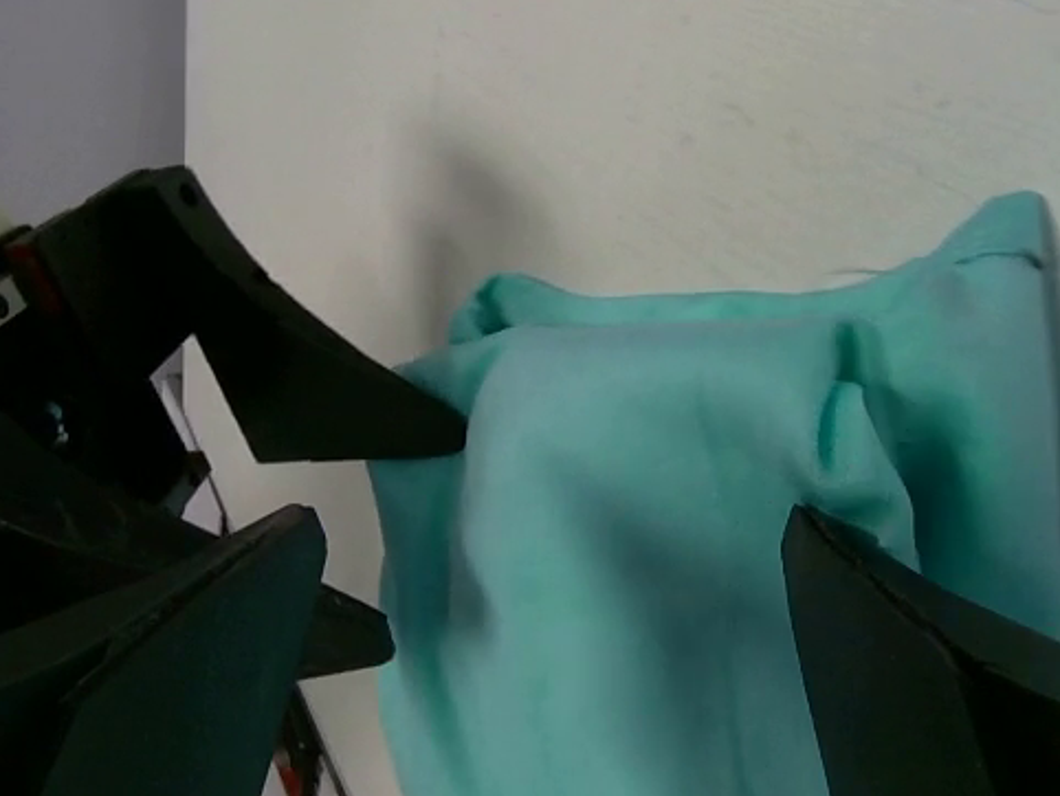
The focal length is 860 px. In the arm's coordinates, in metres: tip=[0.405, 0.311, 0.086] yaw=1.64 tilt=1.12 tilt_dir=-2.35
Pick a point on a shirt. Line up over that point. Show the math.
Shirt: at (700, 550)
Where the gripper would land: (728, 494)
Gap right in the picture ≈ -0.008 m
Gap up in the picture ≈ -0.014 m
Picture right, in the arm's axes = (cos(yaw), sin(yaw)) = (cos(1.64), sin(1.64)) = (-0.069, 0.998)
Picture up, in the arm's axes = (-sin(yaw), cos(yaw)) = (-0.998, -0.069)
Move = gap right × picture right + gap up × picture up = -0.008 × (-0.069, 0.998) + (-0.014) × (-0.998, -0.069) = (0.015, -0.007) m
New position = tip + move = (0.405, 0.311) + (0.015, -0.007) = (0.420, 0.304) m
Length of the move = √(0.015² + (-0.007)²) = 0.017 m
Lined up before the move (within 0.02 m)? 0.017 < 0.02, so yes
